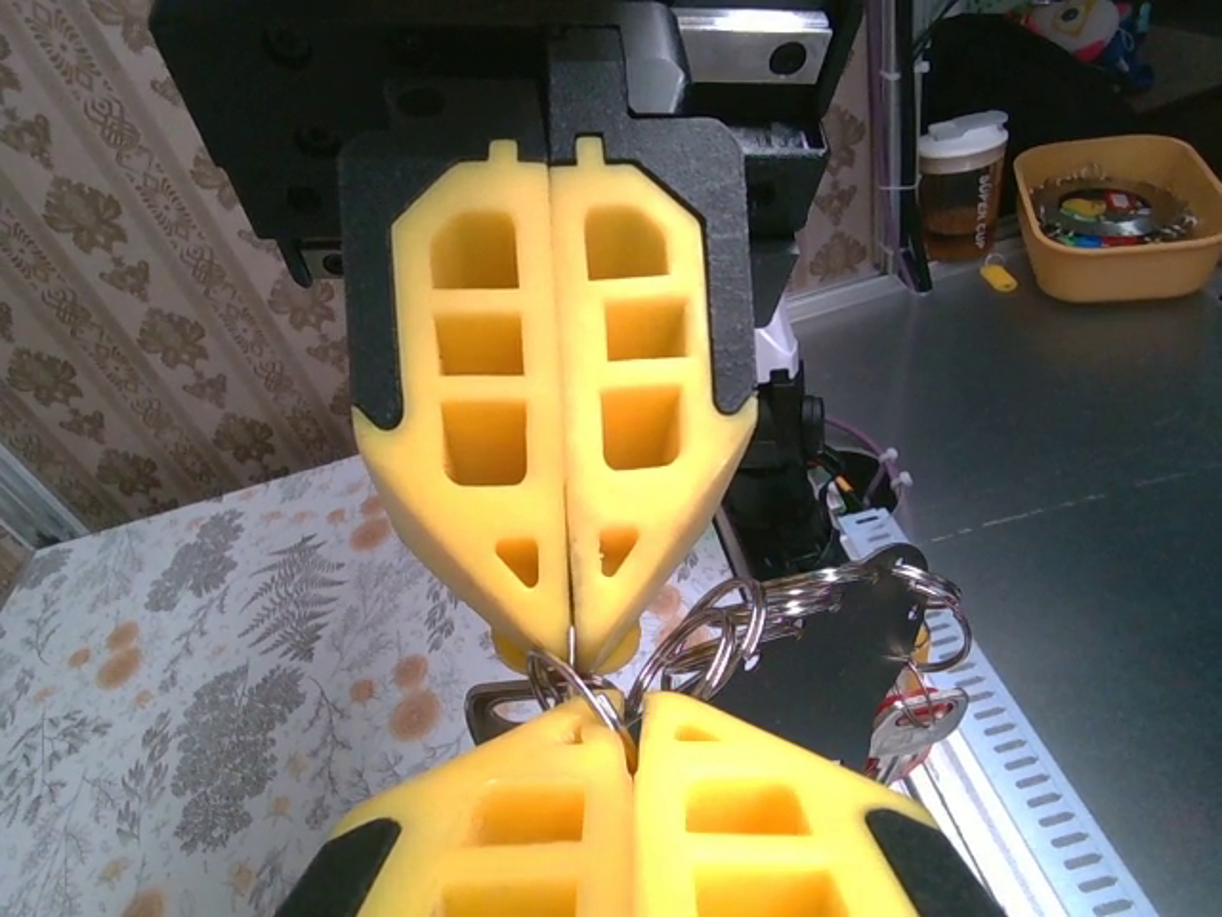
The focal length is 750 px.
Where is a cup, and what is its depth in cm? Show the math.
Location: (961, 151)
Opposite edges: (963, 117), (963, 258)
Size in pixels = 258 − 117 = 141 px
Actual size ≈ 14.2 cm
Distance from the camera = focal length × actual size / size in pixels = 750 × 14.2 / 141 = 75.5 cm
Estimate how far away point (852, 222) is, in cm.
80.5
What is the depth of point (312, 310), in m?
0.765
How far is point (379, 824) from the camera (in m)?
0.064
